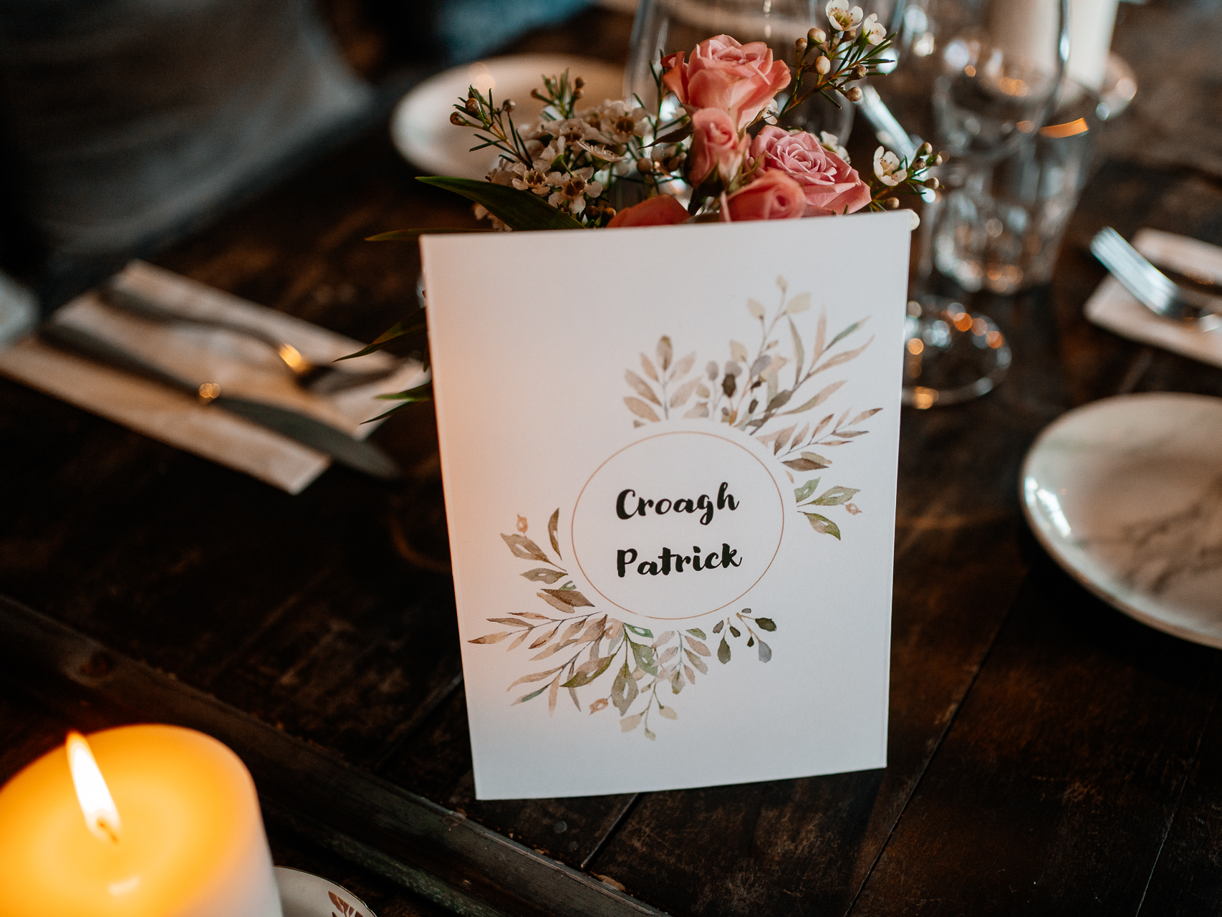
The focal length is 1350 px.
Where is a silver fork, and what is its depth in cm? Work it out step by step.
Position in the image: (279, 347)
Opposite edges: (101, 289), (384, 377)
Apparent size = √((384 - 101)² + (377 - 289)²) = 296 px
Physical size ≈ 14.5 cm
Depth = focal length × physical size / apparent size = 1350 × 14.5 / 296 = 66.1 cm
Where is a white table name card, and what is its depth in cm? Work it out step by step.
Position in the image: (673, 496)
Opposite edges: (660, 785), (681, 228)
Apparent size = √((681 - 660)² + (785 - 228)²) = 557 px
Physical size ≈ 18.8 cm
Depth = focal length × physical size / apparent size = 1350 × 18.8 / 557 = 45.6 cm
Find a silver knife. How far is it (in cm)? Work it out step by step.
Position in the image: (231, 405)
Opposite edges: (41, 327), (399, 471)
Apparent size = √((399 - 41)² + (471 - 327)²) = 386 px
Physical size ≈ 18.0 cm
Depth = focal length × physical size / apparent size = 1350 × 18.0 / 386 = 63.0 cm
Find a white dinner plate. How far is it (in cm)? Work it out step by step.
Position in the image: (505, 82)
Opposite edges: (392, 142), (615, 65)
Apparent size = √((615 - 392)² + (142 - 65)²) = 236 px
Physical size ≈ 14.6 cm
Depth = focal length × physical size / apparent size = 1350 × 14.6 / 236 = 83.5 cm
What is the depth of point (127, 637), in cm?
54.5
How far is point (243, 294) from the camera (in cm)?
71.8
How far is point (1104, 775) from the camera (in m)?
0.502
